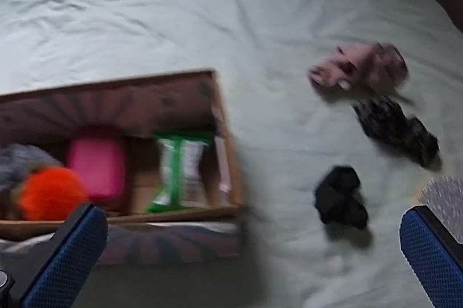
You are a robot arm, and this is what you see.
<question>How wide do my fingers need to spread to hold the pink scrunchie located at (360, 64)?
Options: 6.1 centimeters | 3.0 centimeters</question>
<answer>6.1 centimeters</answer>
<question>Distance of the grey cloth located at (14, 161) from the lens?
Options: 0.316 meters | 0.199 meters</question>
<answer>0.316 meters</answer>
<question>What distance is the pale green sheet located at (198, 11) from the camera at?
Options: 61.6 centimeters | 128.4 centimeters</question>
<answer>61.6 centimeters</answer>
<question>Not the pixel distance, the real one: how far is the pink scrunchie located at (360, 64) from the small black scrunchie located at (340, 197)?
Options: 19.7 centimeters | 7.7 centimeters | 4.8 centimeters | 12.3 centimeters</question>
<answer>19.7 centimeters</answer>
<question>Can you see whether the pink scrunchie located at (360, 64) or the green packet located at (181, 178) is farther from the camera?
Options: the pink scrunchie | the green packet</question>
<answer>the pink scrunchie</answer>
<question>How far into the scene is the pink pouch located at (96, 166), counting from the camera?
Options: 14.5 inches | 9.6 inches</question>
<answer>14.5 inches</answer>
